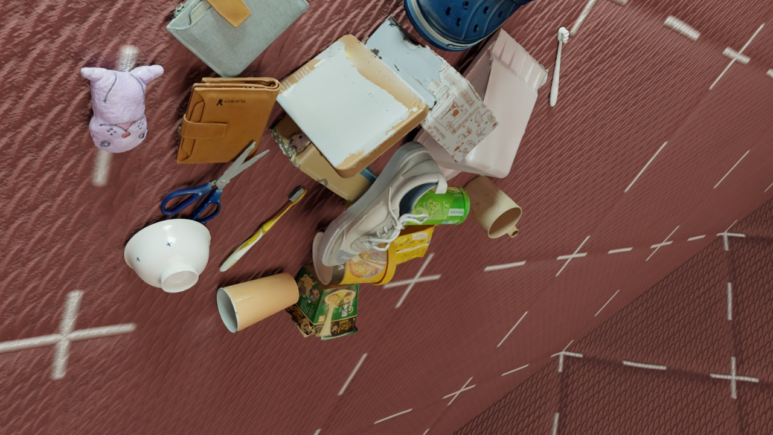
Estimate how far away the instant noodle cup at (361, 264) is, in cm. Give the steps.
Opposite edges: (312, 257), (396, 257)
Actual size ≈ 14.7 cm
Apparent size = 396 − 312 = 84 px
Focal length ≈ 550 px
Distance from the camera = focal length × actual size ÷ apparent size = 550 × 14.7 ÷ 84 = 96.2 cm
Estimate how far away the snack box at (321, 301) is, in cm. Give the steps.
Opposite edges: (309, 263), (309, 336)
Actual size ≈ 13.4 cm
Apparent size = 336 − 263 = 73 px
Distance from the camera = focal length × actual size ÷ apparent size = 550 × 13.4 ÷ 73 = 101.0 cm
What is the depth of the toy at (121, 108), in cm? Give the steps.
Opposite edges: (120, 71), (120, 152)
Actual size ≈ 8.8 cm
Apparent size = 152 − 71 = 81 px
Distance from the camera = focal length × actual size ÷ apparent size = 550 × 8.8 ÷ 81 = 59.8 cm
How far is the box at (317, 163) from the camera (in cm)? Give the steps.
Opposite edges: (273, 126), (365, 191)
Actual size ≈ 16.1 cm
Apparent size = √((365 − 273)² + (191 − 126)²) = 113 px
Distance from the camera = focal length × actual size ÷ apparent size = 550 × 16.1 ÷ 113 = 78.4 cm
